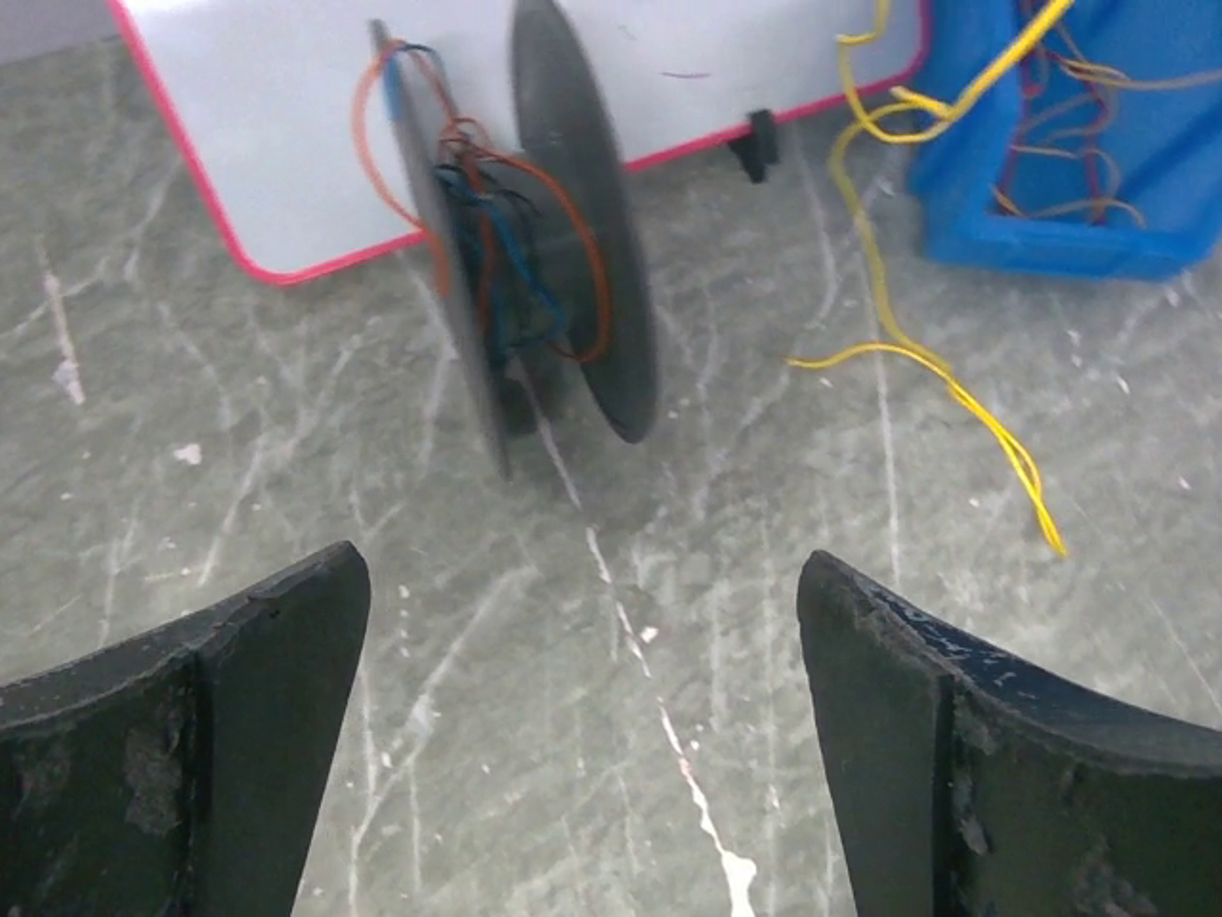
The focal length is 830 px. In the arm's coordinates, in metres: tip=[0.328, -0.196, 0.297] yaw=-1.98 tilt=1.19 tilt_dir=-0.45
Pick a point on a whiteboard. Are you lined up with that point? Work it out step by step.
Whiteboard: pixel (254, 65)
Going straight down, the gripper lands at: (541, 662)
Offset right in the picture ≈ -0.151 m
Offset up in the picture ≈ 0.273 m
Picture right, in the arm's axes = (cos(yaw), sin(yaw)) = (cos(-1.98), sin(-1.98)) = (-0.398, -0.917)
Picture up, in the arm's axes = (-sin(yaw), cos(yaw)) = (0.917, -0.398)
Move = offset right · picture right + offset up · picture up = -0.151 · (-0.398, -0.917) + 0.273 · (0.917, -0.398) = (0.310, 0.030) m
Target = tip + move = (0.328, -0.196) + (0.310, 0.030) = (0.638, -0.166) m
Distance to move = √(0.310² + 0.030²) = 0.311 m
Lined up (within 0.02 m)? 0.311 ≥ 0.02, so no
